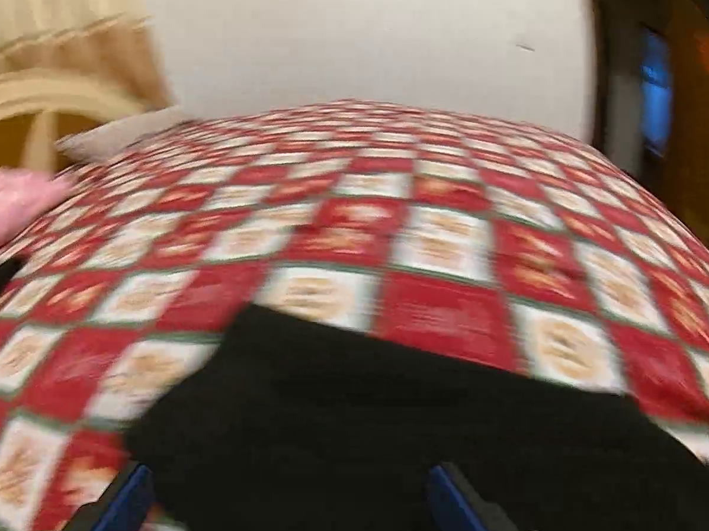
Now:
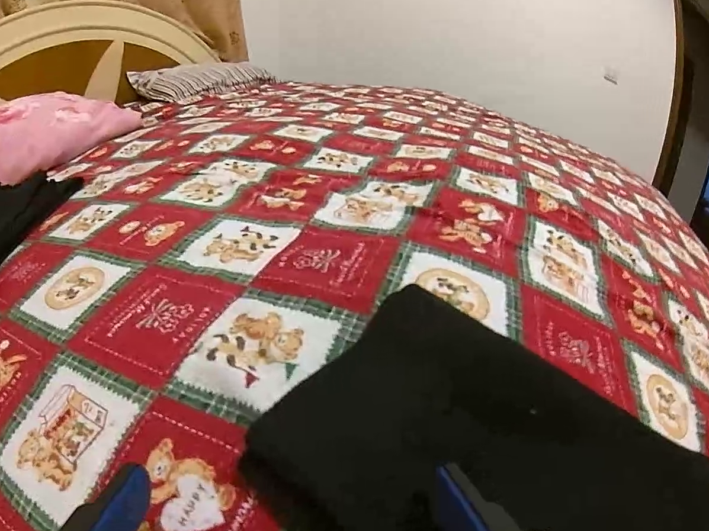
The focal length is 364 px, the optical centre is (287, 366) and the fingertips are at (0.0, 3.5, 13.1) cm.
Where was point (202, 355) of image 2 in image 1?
[110, 391]
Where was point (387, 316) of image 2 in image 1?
[235, 333]
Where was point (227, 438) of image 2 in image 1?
[125, 449]
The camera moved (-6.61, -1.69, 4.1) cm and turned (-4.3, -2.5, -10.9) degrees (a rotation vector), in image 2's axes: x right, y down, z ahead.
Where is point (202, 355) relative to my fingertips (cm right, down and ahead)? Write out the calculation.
Same point in image 1: (110, 391)
Lens distortion: too large to triangulate
Estimated depth ≈ 19.4 cm
Right of the camera = (x − centre x) × depth ÷ focal length = (202 − 287) × 19.4 ÷ 364 = -4.5 cm
Down from the camera = (y − centre y) × depth ÷ focal length = (355 − 366) × 19.4 ÷ 364 = -0.6 cm
Offset = (right, down, depth) − fingertips = (-4.5, -0.6, 19.4) − (0.0, 3.5, 13.1) = (-4.5, -4.1, 6.3) cm
Between the fingers? no
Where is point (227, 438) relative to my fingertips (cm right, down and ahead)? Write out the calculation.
Same point in image 1: (125, 449)
Lens distortion: too large to triangulate
Estimated depth ≈ 16.0 cm
Right of the camera = (x − centre x) × depth ÷ focal length = (227 − 287) × 16.0 ÷ 364 = -2.6 cm
Down from the camera = (y − centre y) × depth ÷ focal length = (438 − 366) × 16.0 ÷ 364 = 3.2 cm
Offset = (right, down, depth) − fingertips = (-2.6, 3.2, 16.0) − (0.0, 3.5, 13.1) = (-2.6, -0.3, 2.9) cm
Between the fingers? no
